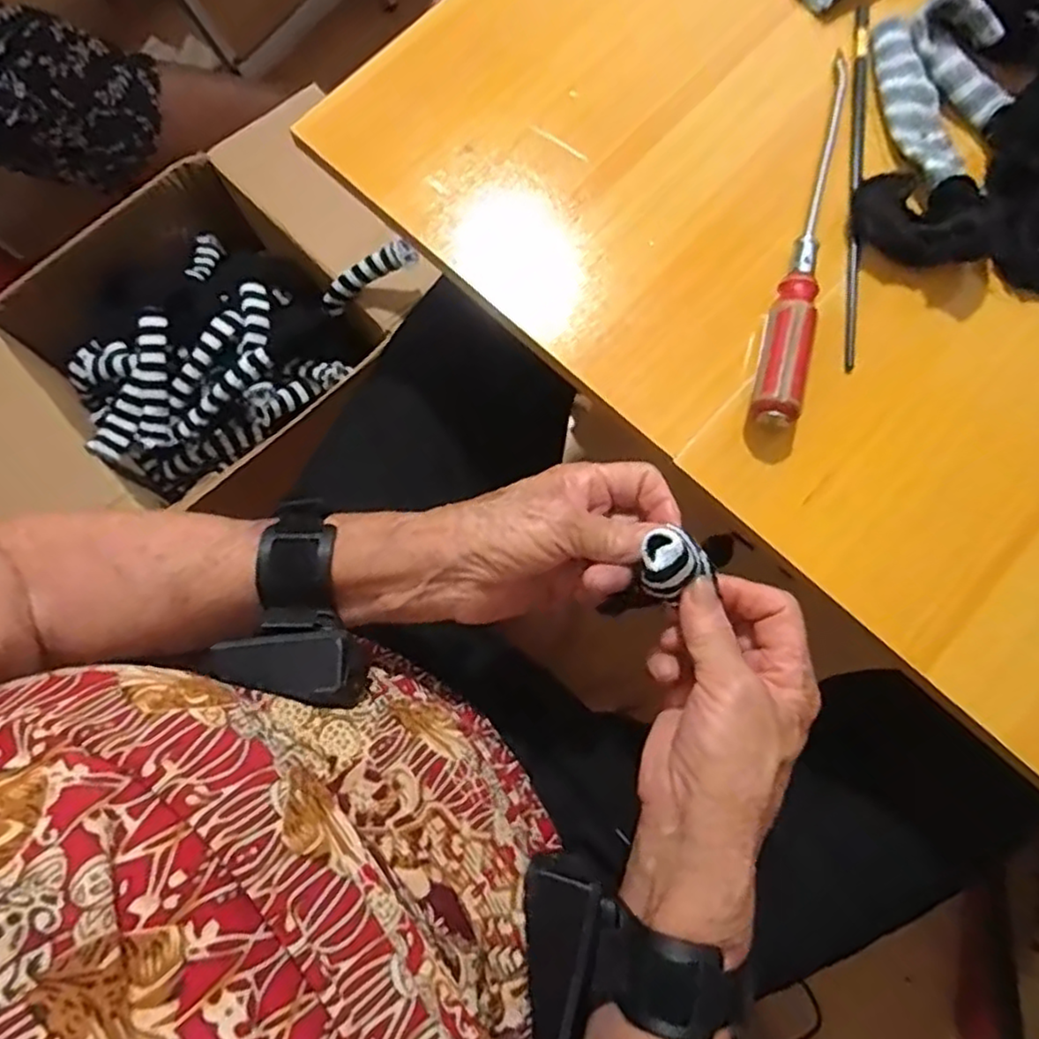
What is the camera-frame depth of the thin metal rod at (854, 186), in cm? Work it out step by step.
Edge pixels: (863, 6), (851, 371)
Physical size across the line of sight: about 20.8 cm
Apparent size = sqrt((863 - 851)^2 + (371 - 6)^2) = 365 px
Focal length: about 680 px
Distance from the camera = focal length * physical size / apparent size = 680 * 20.8 / 365 = 38.8 cm
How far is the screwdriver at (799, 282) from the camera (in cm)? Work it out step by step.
Edge pixels: (837, 53), (773, 426)
Physical size across the line of sight: about 20.5 cm
Apparent size = sqrt((837 - 773)^2 + (426 - 53)^2) = 378 px
Distance from the camera = focal length * physical size / apparent size = 680 * 20.5 / 378 = 36.9 cm
